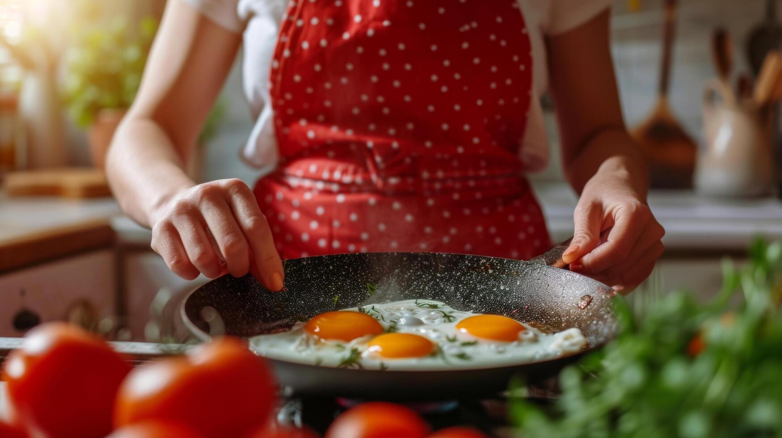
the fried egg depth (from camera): 71.1cm
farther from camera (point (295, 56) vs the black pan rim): point (295, 56)
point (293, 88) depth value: 103.5cm
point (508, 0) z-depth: 104.6cm
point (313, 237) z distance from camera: 104.7cm
